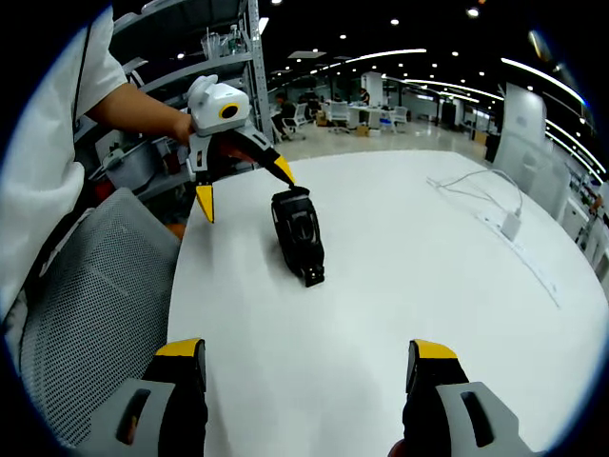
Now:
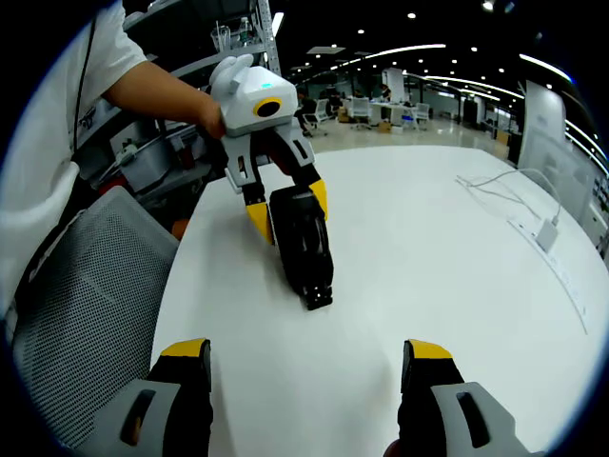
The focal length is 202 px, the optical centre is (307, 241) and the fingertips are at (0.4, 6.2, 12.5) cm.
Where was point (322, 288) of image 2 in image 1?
[315, 269]
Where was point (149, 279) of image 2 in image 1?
[156, 273]
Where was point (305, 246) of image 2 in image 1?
[304, 235]
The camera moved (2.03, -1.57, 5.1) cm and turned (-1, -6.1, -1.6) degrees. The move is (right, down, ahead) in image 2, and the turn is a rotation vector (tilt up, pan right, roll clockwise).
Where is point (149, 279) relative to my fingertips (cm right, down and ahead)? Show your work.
In image 1: (156, 273)
Lens distortion: too large to triangulate
Depth: about 23.5 cm
Right of the camera: about -23.9 cm
Down from the camera: about 5.7 cm
From the fingertips = (right, down, depth) - fingertips = (-23.9, 5.7, 23.5) - (0.4, 6.2, 12.5) = (-24.3, -0.5, 11.0) cm
Is that point where the fingertips would close? no
